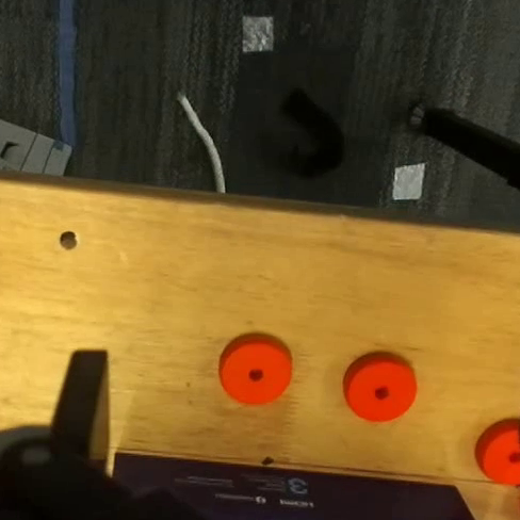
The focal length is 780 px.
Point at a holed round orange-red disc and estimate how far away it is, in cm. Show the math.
Location: (253, 364)
Endpoints: (220, 369), (291, 369)
Size in pixels = 291 - 220 = 71 px
Physical size: about 3.6 cm
Depth = focal length * physical size / size in pixels = 780 * 3.6 / 71 = 39.5 cm
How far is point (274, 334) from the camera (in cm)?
39.5
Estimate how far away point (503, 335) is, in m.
0.397
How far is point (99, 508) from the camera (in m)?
0.098
